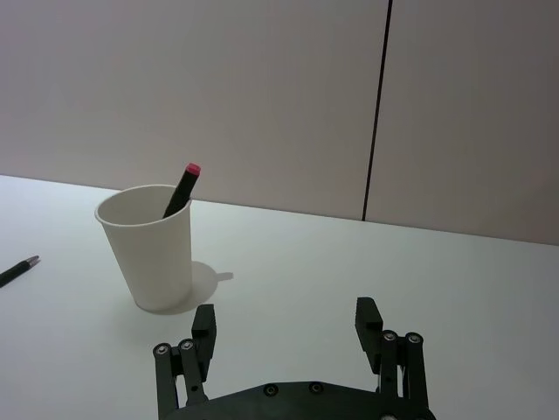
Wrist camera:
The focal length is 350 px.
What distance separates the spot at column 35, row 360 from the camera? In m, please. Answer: 0.303
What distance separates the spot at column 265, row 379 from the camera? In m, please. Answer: 0.285
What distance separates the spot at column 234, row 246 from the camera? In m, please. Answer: 0.452
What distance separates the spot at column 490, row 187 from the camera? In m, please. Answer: 0.431
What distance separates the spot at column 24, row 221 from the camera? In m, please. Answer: 0.513
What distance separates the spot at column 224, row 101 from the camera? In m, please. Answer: 0.480
